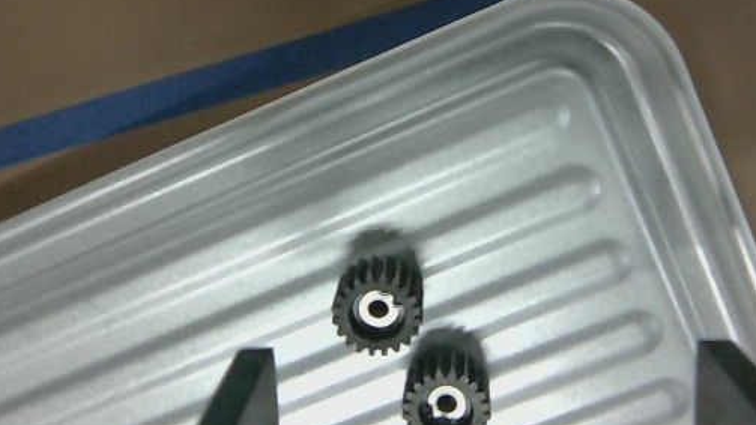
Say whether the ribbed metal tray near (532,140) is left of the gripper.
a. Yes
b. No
b
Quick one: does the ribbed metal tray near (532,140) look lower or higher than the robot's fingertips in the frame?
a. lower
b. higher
b
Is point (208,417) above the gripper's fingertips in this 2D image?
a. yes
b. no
b
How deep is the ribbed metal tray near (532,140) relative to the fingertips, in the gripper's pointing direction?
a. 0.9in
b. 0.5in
b
